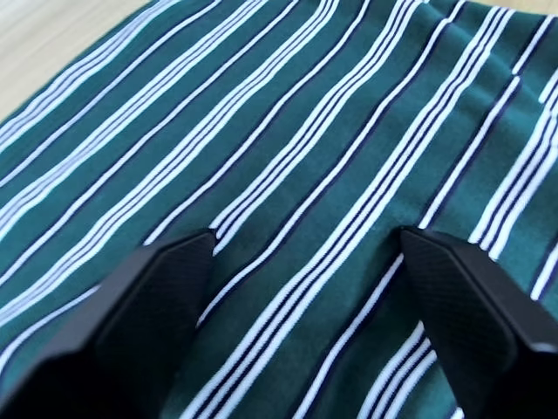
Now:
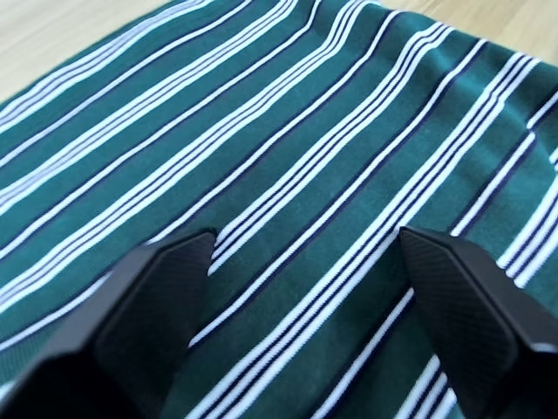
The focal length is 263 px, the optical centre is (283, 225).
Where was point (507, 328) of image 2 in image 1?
on the gripper
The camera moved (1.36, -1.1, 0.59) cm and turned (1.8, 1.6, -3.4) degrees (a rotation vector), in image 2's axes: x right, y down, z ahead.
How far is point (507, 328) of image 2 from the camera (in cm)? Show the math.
Same point in image 1: it moves with the camera, so can't triangulate
Depth ≈ 5.1 cm
